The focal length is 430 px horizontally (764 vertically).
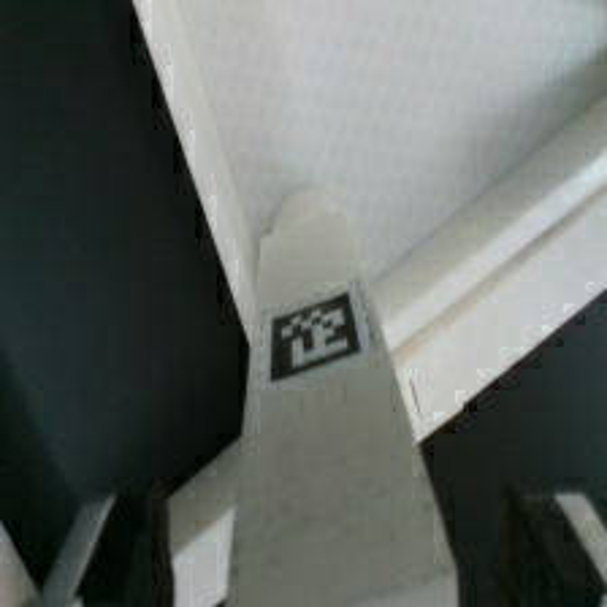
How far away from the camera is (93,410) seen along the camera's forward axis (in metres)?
0.192

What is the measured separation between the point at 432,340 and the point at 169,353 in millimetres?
111

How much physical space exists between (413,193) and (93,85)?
0.418ft

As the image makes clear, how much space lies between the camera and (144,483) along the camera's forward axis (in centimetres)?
20.1

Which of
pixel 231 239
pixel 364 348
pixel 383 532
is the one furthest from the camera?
pixel 231 239

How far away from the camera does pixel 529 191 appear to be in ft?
0.546

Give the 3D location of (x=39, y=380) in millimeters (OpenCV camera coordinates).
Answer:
(-117, 20, 188)

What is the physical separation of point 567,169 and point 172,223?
15.5 centimetres

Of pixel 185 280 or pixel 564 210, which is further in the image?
pixel 185 280

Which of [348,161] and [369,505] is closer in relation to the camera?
[369,505]

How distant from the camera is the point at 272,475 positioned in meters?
0.075

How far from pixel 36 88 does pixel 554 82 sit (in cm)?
20.1

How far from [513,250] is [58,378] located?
7.52 inches

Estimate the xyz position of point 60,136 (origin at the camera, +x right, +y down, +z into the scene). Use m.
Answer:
(-0.096, -0.035, 0.167)

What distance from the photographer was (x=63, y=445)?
195 millimetres

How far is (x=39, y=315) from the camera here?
181mm

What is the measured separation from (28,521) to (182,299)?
100 mm

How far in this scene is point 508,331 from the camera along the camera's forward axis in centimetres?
16.3

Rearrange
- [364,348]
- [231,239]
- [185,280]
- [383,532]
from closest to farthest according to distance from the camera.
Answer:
1. [383,532]
2. [364,348]
3. [231,239]
4. [185,280]

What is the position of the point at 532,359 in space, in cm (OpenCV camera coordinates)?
(10.3, 1.6, 19.7)

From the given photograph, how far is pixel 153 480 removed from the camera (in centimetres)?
20.1

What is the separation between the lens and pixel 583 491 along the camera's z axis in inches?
8.43

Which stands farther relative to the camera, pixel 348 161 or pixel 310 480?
pixel 348 161
